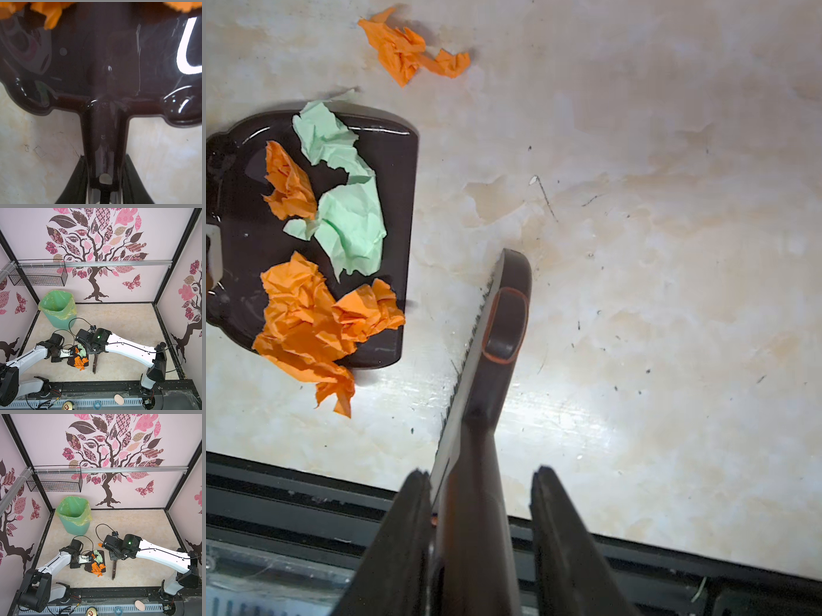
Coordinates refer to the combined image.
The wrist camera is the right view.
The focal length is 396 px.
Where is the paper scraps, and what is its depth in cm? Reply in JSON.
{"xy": [324, 320], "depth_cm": 28.7}
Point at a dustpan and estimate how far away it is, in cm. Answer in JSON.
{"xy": [233, 199], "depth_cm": 28.5}
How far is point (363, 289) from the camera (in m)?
0.29
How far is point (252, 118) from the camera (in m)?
0.28
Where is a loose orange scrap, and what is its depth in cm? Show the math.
Position in the image: (406, 52)
Edges: (358, 23), (447, 78)
Span in pixels = √((447 − 358)² + (78 − 23)²) = 105 px
Actual span ≈ 6.9 cm
Depth = focal length × actual span ÷ span in pixels = 396 × 6.9 ÷ 105 = 26.0 cm
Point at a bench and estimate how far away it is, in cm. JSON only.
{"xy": [725, 235], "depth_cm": 28.0}
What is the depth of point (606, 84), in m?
0.28
